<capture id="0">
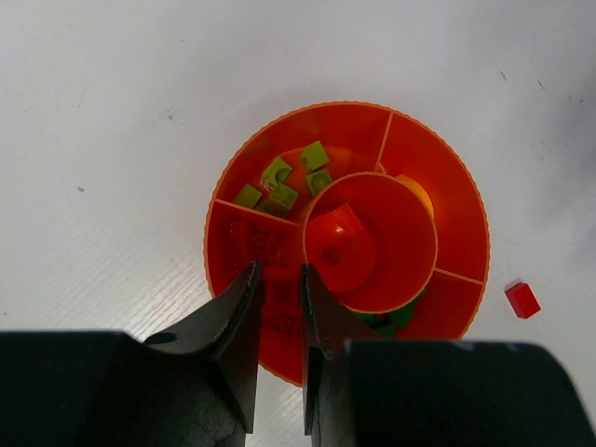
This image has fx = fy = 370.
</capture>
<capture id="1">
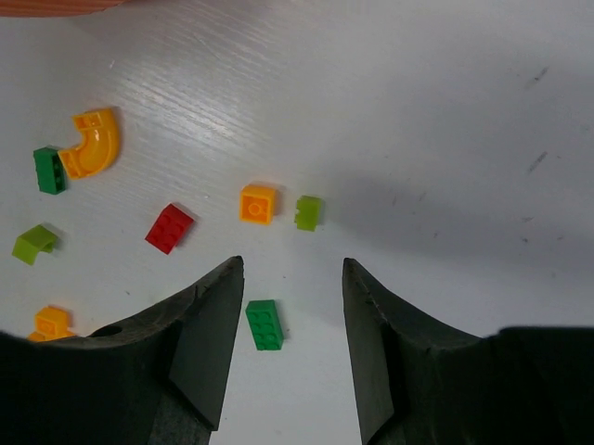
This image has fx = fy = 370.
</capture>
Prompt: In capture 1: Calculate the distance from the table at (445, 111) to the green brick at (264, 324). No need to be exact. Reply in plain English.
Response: A string stretched from the table at (445, 111) to the green brick at (264, 324) would measure 0.15 m.

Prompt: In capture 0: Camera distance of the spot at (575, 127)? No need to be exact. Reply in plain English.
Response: The distance from the camera to the spot at (575, 127) is 0.32 m.

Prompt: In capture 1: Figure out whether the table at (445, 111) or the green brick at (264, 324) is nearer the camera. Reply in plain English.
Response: When the green brick at (264, 324) and the table at (445, 111) are compared by distance to the camera, the closer is the table.

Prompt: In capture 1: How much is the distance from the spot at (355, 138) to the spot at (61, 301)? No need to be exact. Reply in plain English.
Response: From the spot at (355, 138) to the spot at (61, 301) it is 0.22 m.

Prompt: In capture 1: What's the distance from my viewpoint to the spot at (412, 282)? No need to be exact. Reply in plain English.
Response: The distance from the camera to the spot at (412, 282) is 0.20 m.

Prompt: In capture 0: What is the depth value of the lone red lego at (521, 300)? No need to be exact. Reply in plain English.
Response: The distance from the camera to the lone red lego at (521, 300) is 0.29 m.

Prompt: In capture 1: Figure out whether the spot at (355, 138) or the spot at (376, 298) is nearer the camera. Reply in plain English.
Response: For the spot at (376, 298) versus the spot at (355, 138), closer to the camera is the spot at (376, 298).

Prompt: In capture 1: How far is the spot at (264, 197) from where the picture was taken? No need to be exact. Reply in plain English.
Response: The spot at (264, 197) sits 0.18 m from the camera.

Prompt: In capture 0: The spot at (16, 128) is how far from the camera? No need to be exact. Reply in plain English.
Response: Measured from the camera, the spot at (16, 128) is 0.25 m away.

